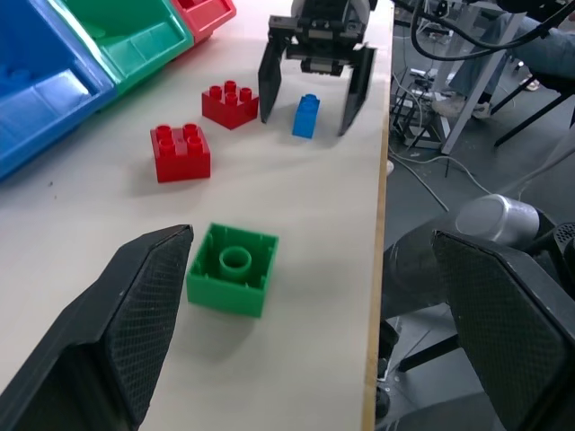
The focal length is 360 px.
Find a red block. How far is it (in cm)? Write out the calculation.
Pixel: (230, 105)
Edges: (202, 105), (258, 105)
Size in the image = 258 - 202 = 56 px
Actual size: about 4.2 cm
Distance from the camera = focal length * actual size / size in the image = 360 * 4.2 / 56 = 27.0 cm
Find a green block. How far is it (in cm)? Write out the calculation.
Pixel: (230, 269)
Edges: (221, 309), (239, 229)
Size in the image = sqrt((239 - 221)^2 + (309 - 229)^2) = 82 px
Actual size: about 3.6 cm
Distance from the camera = focal length * actual size / size in the image = 360 * 3.6 / 82 = 15.8 cm
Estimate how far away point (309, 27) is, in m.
0.26
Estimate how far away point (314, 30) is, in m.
0.26
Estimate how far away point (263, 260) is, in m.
0.16
